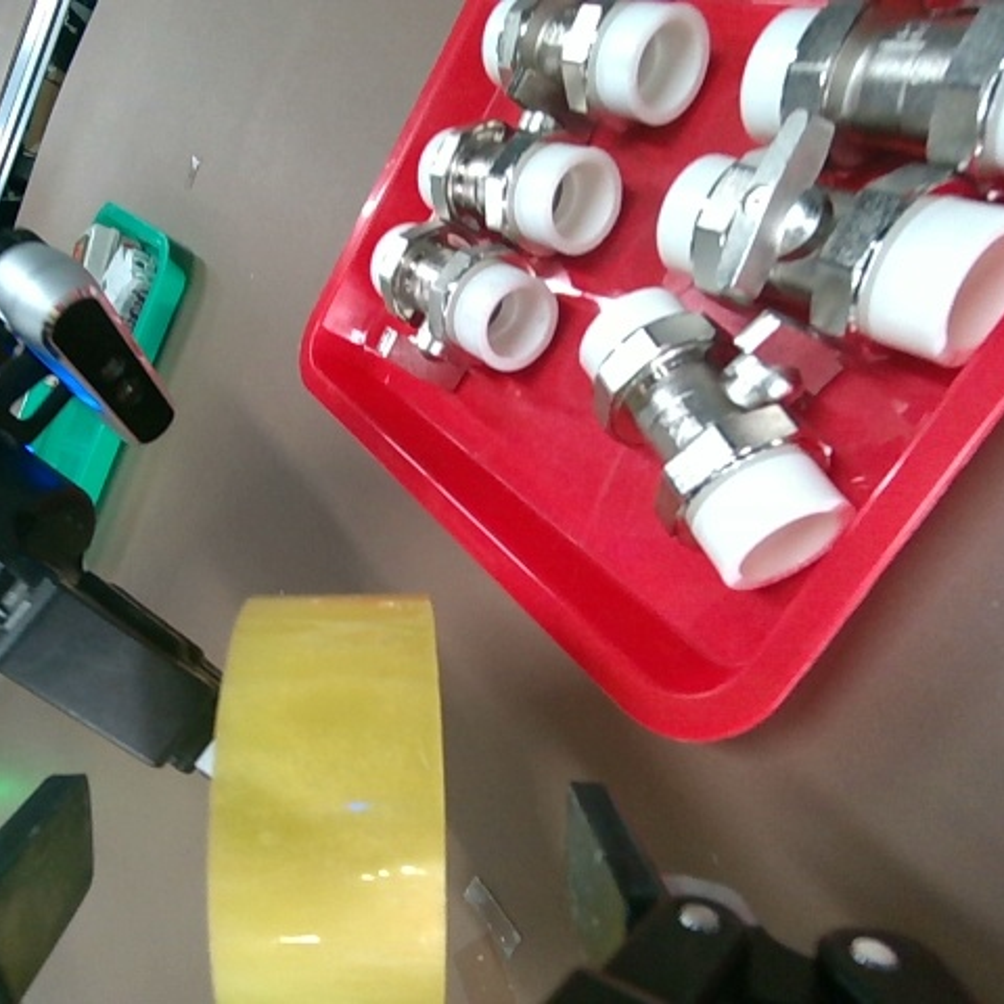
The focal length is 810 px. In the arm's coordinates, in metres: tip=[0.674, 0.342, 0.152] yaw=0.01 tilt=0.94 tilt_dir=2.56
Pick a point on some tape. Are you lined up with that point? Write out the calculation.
Tape: at (327, 795)
Spot straight below the gripper: (346, 799)
Offset right in the image ≈ -0.004 m
Offset up in the image ≈ 0.001 m
Image right, in the arm's axes = (cos(yaw), sin(yaw)) = (cos(0.01), sin(0.01)) = (1.000, 0.010)
Image up, in the arm's axes = (-sin(yaw), cos(yaw)) = (-0.010, 1.000)
Move = offset right × image right + offset up × image up = -0.004 × (1.000, 0.010) + 0.001 × (-0.010, 1.000) = (-0.004, 0.001) m
New position = tip + move = (0.674, 0.342) + (-0.004, 0.001) = (0.670, 0.343) m
Distance to move = √((-0.004)² + 0.001²) = 0.004 m
Lined up (within 0.02 m)? 0.004 < 0.02, so yes
